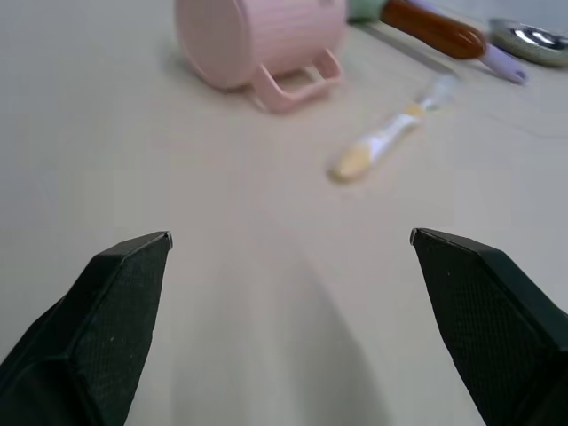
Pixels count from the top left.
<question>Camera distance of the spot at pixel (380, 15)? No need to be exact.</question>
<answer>Somewhere near 0.40 metres.</answer>
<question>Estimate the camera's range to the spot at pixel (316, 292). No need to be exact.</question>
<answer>0.16 metres, roughly.</answer>
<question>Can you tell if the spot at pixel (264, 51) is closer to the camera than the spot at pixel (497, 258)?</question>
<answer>no</answer>
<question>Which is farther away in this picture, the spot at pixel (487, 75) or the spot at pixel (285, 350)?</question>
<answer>The spot at pixel (487, 75) is more distant.</answer>
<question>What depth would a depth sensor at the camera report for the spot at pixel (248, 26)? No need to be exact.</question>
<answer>Looks like 0.21 metres.</answer>
